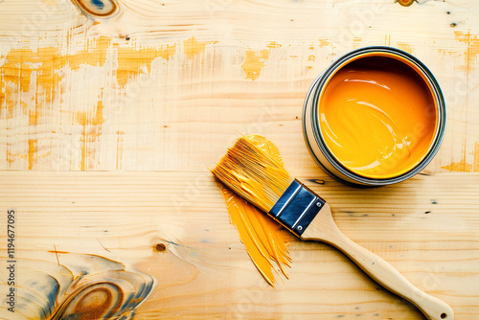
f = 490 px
Question: Next, the distance between the blue metal ferrule at (x=297, y=208) and the paint brush bristles at (x=253, y=174).
Answer: Estimated: 40 millimetres.

Question: Estimate the distance from the camera to the paint brush bristles at (x=253, y=174).
Answer: Looks like 355 millimetres.

Question: How far does the camera sit from the blue metal ferrule at (x=297, y=208)?
Answer: It's roughly 353 millimetres from the lens.

Question: The open paint can at (x=375, y=117) is how far from the camera?
Answer: About 350 millimetres from the camera.

Question: Give the depth of the metal paint can at (x=319, y=138) relative to the camera.
Answer: I'd estimate 329 millimetres.

Question: Report the point-to-point distance between the open paint can at (x=375, y=117) and the metal paint can at (x=319, y=138).
Answer: 51 millimetres or so.

Question: Depth estimate for the surface at (x=445, y=48), please.
Answer: The camera is 369 millimetres from the surface at (x=445, y=48).

Question: How far from the camera would you say the surface at (x=179, y=141) is?
Answer: Somewhere near 362 millimetres.

